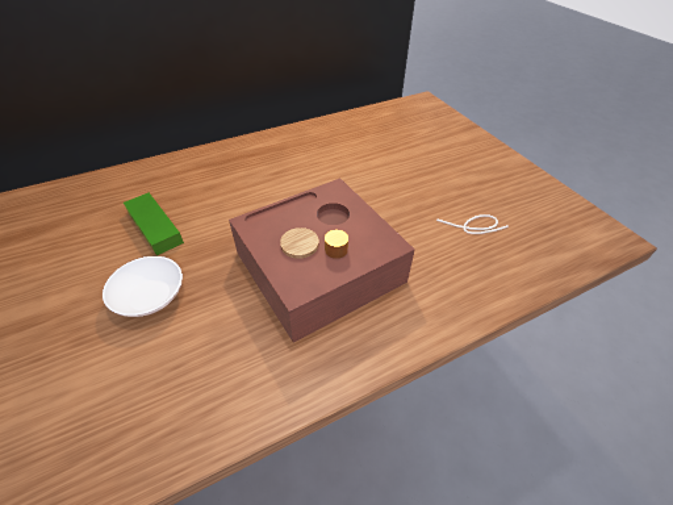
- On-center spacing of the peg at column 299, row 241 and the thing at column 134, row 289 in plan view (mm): 204 millimetres
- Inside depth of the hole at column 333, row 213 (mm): 11 millimetres
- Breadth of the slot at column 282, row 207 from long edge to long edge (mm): 19 millimetres
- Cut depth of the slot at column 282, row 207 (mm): 5 millimetres
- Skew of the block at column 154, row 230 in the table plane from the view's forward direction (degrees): 40°
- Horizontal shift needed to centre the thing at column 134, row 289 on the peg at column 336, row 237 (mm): 249 millimetres
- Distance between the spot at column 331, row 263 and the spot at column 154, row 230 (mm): 285 millimetres
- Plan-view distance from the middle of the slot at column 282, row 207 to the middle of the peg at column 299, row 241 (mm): 78 millimetres
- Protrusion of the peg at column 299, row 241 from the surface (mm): 6 millimetres
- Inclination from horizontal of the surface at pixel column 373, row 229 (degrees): 0°
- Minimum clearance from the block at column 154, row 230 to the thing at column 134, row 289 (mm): 27 millimetres
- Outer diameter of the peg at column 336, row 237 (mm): 29 millimetres
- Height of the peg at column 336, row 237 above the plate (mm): 21 millimetres
